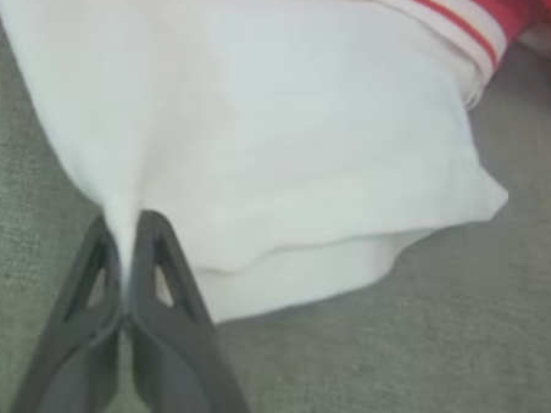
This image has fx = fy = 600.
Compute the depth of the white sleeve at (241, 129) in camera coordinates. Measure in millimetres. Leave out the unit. 154
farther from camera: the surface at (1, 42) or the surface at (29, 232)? surface at (1, 42)
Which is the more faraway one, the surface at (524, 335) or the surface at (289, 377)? surface at (524, 335)
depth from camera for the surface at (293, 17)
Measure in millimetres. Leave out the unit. 173
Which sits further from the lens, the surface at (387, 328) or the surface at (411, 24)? surface at (411, 24)
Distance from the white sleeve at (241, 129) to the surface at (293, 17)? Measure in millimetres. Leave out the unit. 41
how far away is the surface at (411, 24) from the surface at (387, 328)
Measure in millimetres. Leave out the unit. 88
